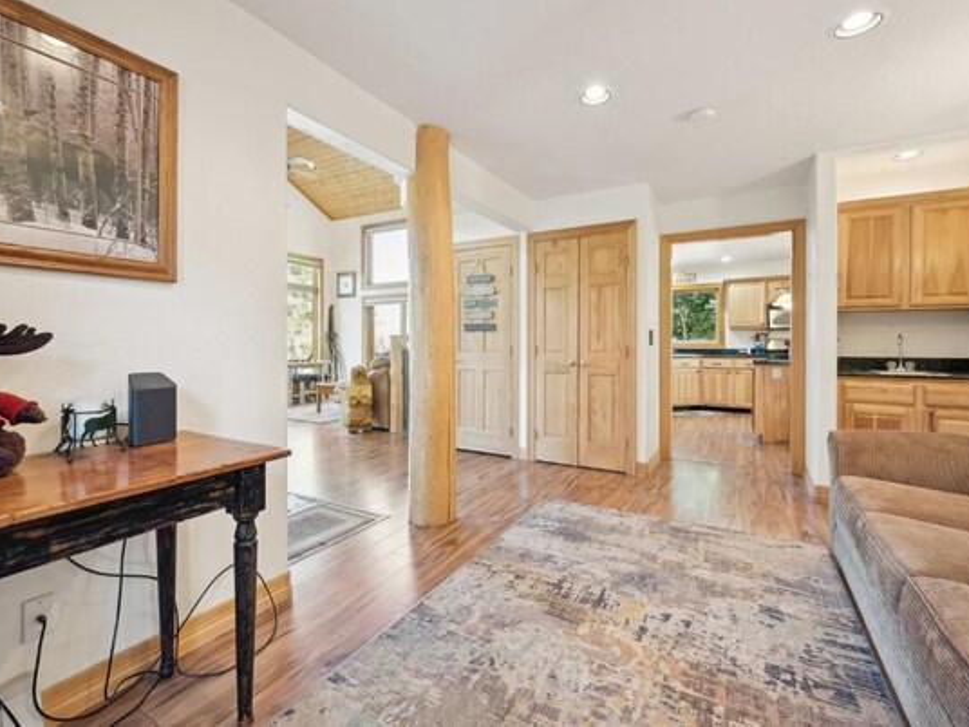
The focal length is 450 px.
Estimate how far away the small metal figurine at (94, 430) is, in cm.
131.8
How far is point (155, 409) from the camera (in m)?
1.400
